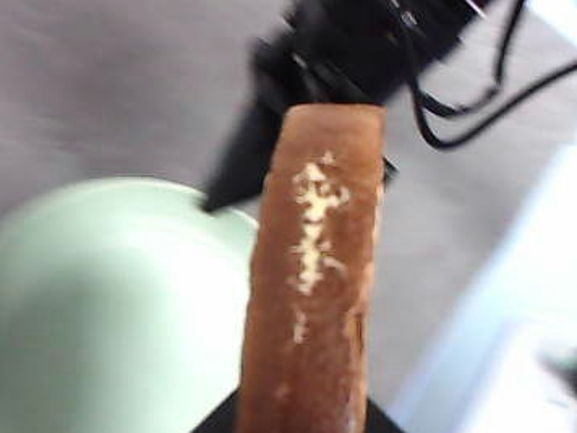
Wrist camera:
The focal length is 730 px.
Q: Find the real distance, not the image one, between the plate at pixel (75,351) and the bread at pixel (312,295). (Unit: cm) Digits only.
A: 35.4
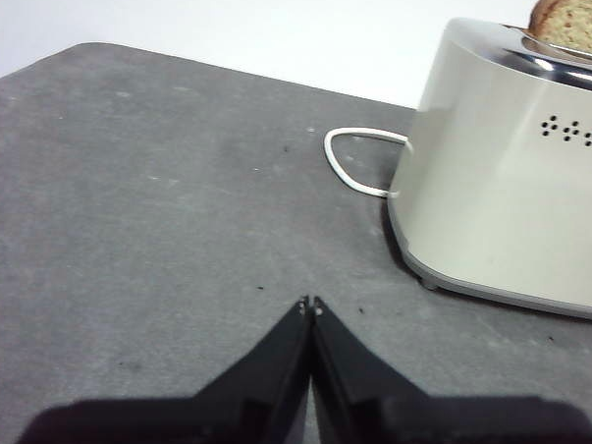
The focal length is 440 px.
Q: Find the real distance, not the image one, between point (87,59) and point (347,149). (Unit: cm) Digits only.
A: 39.6
